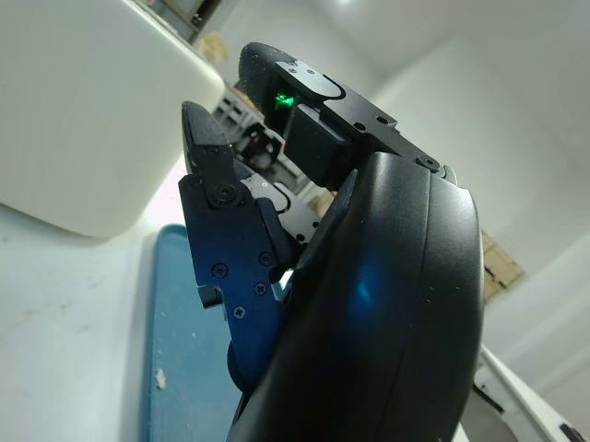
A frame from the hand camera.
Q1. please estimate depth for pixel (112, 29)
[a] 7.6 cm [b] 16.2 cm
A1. [b] 16.2 cm

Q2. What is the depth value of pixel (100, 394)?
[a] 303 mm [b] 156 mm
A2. [b] 156 mm

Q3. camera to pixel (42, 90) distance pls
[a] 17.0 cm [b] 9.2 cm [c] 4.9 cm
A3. [a] 17.0 cm

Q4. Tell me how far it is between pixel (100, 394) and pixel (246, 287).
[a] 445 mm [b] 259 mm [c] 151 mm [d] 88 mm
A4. [c] 151 mm

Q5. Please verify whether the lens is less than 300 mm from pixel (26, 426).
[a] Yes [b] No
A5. [a] Yes

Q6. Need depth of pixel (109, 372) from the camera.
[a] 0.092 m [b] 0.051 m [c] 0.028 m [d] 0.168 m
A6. [d] 0.168 m

